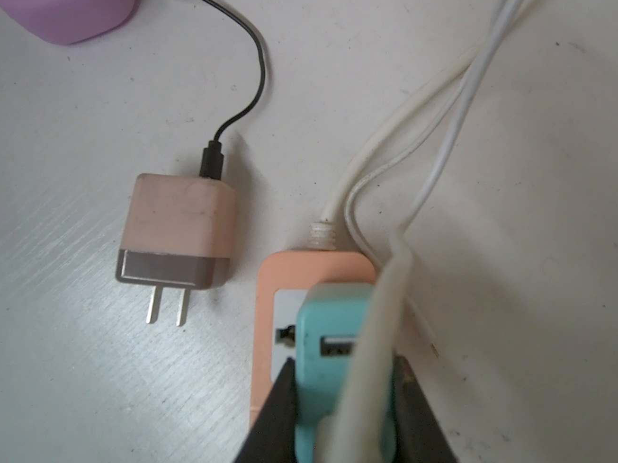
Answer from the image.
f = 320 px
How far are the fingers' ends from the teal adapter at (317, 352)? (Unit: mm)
16

